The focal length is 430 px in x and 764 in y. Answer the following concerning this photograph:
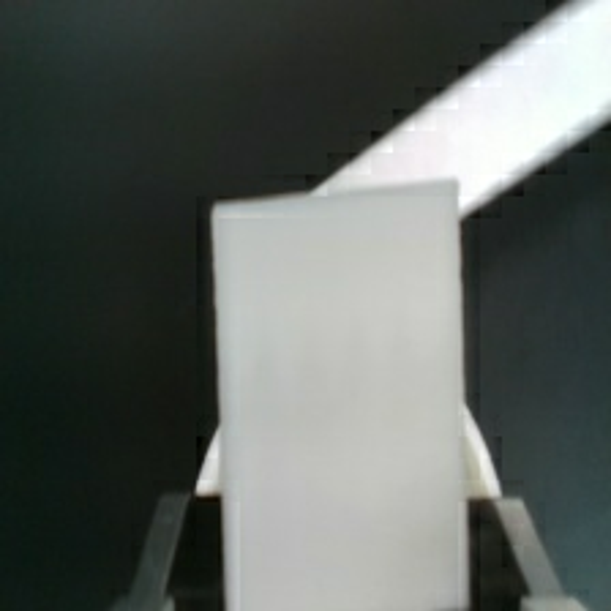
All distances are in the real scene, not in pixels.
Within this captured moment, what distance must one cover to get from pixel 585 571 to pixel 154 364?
16.4 cm

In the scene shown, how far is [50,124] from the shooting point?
15.3cm

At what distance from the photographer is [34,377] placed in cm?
15.9

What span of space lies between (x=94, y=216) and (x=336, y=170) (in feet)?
0.287

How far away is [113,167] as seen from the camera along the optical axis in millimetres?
154

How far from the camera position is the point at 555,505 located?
158 millimetres

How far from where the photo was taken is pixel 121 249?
15.5cm

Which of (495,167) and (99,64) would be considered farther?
(99,64)

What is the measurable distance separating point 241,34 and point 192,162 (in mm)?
31

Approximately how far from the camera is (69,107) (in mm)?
153

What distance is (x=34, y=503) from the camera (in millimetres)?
161

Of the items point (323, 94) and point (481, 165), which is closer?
point (481, 165)

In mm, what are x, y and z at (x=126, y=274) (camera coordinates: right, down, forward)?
(-66, -5, 156)

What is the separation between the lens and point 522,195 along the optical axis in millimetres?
152

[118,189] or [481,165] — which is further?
[118,189]

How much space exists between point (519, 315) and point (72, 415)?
164 mm

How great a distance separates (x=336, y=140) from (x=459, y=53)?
45mm

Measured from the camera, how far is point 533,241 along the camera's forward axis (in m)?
0.153

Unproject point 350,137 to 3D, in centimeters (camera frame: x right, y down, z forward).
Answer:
(1.4, -3.2, 15.2)

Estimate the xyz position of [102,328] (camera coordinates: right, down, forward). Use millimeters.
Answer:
(-75, 6, 157)

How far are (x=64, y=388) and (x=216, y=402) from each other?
0.184 ft
